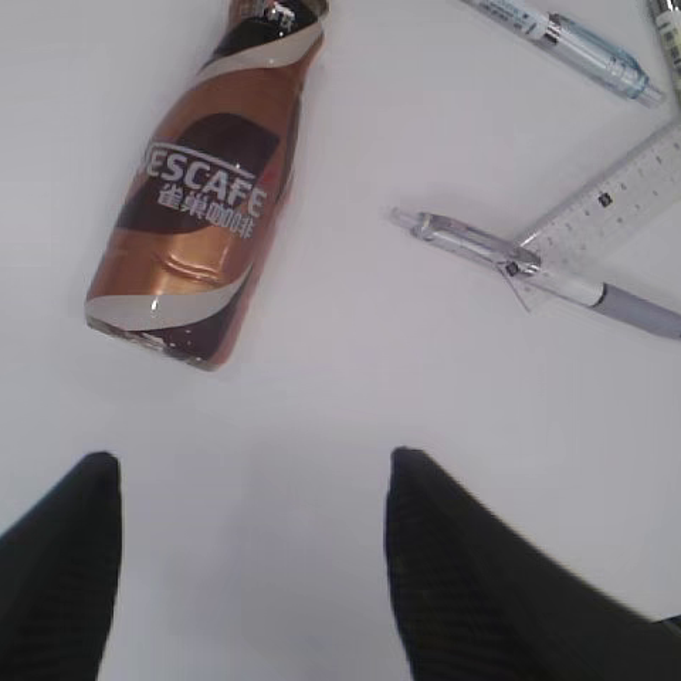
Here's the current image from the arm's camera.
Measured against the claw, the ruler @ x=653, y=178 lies right.
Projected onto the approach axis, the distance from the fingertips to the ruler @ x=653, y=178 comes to 8.0 in.
